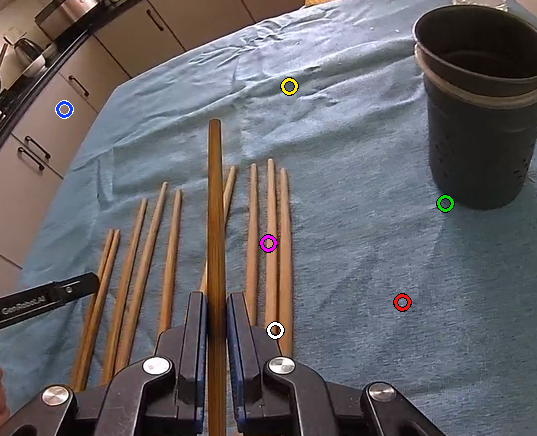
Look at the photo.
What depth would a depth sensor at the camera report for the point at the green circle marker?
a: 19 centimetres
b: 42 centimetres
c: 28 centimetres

a: 19 centimetres

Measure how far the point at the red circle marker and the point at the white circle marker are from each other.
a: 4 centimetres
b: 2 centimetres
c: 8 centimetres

c: 8 centimetres

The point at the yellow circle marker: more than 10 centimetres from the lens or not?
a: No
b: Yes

b: Yes

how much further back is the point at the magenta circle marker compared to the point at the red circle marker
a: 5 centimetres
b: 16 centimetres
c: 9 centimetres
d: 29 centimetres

a: 5 centimetres

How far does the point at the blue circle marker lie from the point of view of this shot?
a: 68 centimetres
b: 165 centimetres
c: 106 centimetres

c: 106 centimetres

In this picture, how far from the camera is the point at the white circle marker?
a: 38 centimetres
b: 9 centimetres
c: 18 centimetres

c: 18 centimetres

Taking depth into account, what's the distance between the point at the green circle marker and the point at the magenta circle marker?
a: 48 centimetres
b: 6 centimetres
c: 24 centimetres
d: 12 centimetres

d: 12 centimetres

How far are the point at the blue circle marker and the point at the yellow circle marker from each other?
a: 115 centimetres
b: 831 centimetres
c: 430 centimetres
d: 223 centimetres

a: 115 centimetres

